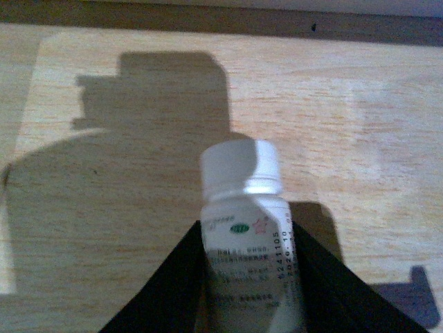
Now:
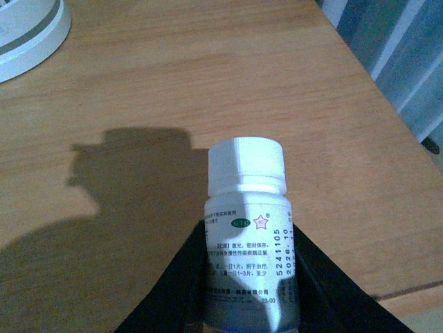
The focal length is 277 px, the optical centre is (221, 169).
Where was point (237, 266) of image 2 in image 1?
moved
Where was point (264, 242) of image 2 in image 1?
moved
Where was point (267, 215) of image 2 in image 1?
moved
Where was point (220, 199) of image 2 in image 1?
moved
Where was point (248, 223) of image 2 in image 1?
moved
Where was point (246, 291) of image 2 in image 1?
moved
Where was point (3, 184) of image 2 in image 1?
out of view
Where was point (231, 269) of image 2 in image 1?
moved
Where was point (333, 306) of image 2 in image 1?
on the gripper
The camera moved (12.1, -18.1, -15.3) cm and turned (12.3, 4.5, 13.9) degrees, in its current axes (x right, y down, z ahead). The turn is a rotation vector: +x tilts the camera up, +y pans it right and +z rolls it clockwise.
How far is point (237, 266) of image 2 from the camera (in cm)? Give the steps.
In image 1: it moved, so can't triangulate
Depth by eye ~ 7.6 cm
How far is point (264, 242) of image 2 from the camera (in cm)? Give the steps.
In image 1: it moved, so can't triangulate
Depth by eye ~ 7.8 cm
